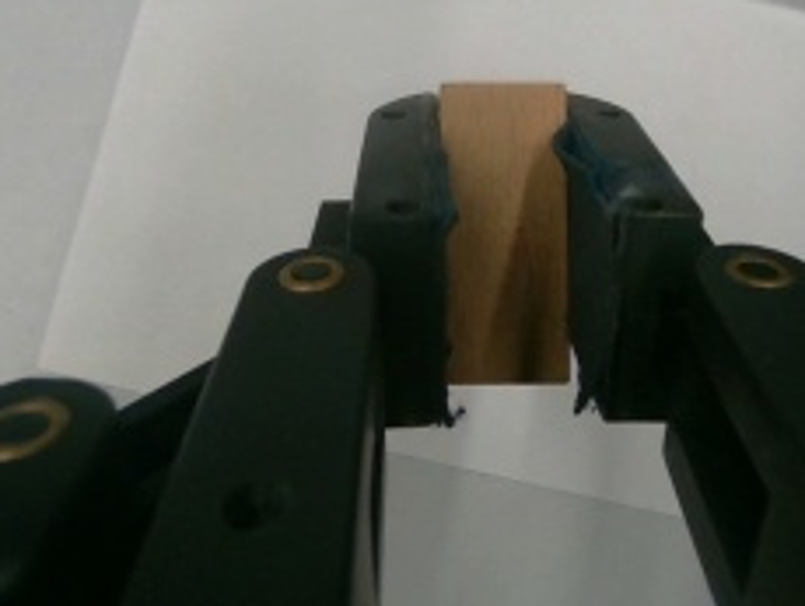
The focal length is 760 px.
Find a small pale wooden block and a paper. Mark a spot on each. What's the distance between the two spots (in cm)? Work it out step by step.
Small pale wooden block: at (498, 117), depth: about 10.1 cm
Paper: at (313, 19), depth: about 16.1 cm
Difference across the image: about 4.6 cm
Depth difference = 16.1 - 10.1 = 6.0 cm
Distance = sqrt(difference across the image^2 + depth difference^2) = sqrt(4.6^2 + 6.0^2) = 7.6 cm
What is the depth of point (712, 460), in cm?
7.8
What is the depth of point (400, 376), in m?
0.086
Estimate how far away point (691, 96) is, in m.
0.156
